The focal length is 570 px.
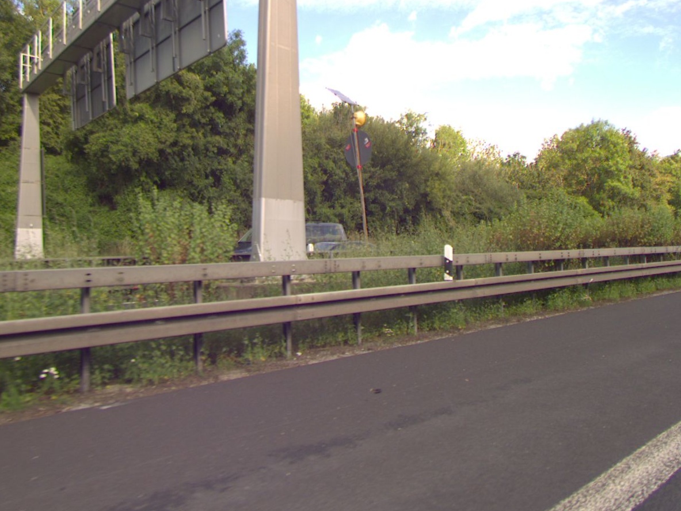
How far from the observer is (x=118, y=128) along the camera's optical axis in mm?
25926

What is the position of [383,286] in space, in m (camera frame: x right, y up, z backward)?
(0.59, -0.40, -8.15)

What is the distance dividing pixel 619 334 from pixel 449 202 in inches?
1359

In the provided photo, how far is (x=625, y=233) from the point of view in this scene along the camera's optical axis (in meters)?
17.8

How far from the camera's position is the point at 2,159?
3176cm

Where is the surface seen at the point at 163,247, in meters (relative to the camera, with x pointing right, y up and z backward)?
(-2.53, 0.11, -7.96)

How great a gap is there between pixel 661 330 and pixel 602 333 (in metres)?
0.99

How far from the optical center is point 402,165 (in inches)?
1461

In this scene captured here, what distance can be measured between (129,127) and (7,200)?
6296 millimetres

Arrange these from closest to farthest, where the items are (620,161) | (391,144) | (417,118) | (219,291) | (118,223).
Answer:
(219,291)
(118,223)
(391,144)
(620,161)
(417,118)

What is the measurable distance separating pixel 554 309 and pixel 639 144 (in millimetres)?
60885

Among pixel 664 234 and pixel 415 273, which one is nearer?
pixel 415 273

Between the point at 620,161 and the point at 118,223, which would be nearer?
the point at 118,223

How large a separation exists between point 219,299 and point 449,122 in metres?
78.1

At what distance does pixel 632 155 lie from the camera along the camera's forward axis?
62.9 metres

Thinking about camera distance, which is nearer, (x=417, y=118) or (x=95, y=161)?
(x=95, y=161)

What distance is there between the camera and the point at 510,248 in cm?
1311

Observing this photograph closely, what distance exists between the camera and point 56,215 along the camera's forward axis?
24.8 metres

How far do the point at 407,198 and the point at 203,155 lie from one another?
15.1 meters

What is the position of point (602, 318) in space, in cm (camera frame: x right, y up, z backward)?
(443, -101, -1027)

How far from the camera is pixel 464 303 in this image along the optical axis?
379 inches

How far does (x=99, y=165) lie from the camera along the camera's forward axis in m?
29.2

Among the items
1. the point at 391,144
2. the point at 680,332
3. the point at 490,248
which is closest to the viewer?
the point at 680,332
